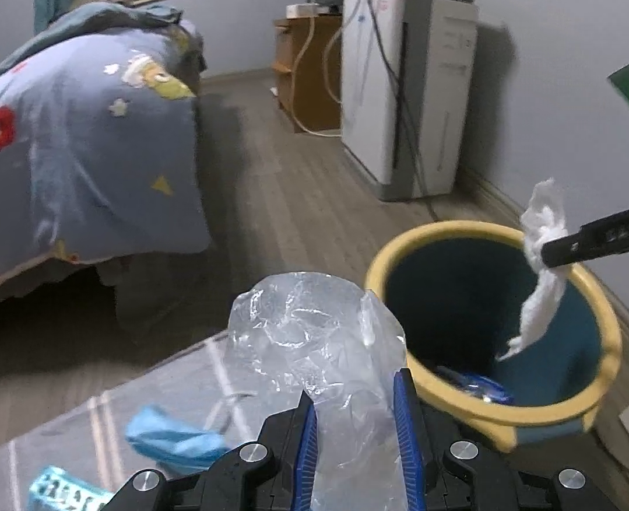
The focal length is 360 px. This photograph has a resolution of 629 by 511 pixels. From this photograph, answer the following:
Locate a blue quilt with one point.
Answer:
(40,144)

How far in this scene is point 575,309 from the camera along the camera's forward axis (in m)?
0.319

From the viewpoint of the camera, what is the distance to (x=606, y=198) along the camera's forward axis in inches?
20.86

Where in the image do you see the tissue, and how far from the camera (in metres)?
[541, 272], 0.226 metres

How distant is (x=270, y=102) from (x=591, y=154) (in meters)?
1.759

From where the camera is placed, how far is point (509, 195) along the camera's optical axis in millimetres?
830

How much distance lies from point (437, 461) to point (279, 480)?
0.037 meters

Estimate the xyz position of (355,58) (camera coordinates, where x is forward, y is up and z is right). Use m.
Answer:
(0.927, 0.576, 0.099)

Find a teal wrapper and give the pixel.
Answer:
(60, 506)

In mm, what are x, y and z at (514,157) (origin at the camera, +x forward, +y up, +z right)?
(781, 262, 491)

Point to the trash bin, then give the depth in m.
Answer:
(608, 331), 0.255 m

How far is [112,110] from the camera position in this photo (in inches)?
17.02

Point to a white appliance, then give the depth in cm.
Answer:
(407, 91), 78.3 cm

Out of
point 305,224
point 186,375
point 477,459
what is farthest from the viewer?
point 305,224

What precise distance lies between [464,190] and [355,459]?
40.52 inches

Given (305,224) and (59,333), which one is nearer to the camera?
(59,333)

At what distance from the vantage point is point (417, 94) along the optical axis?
791 mm

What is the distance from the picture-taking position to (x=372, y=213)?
0.923m

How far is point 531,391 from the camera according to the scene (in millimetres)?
393

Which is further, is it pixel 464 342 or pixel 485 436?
pixel 464 342

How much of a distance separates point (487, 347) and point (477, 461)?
18.22 inches

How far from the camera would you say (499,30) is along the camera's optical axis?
69.0 centimetres

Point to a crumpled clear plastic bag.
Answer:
(323, 354)
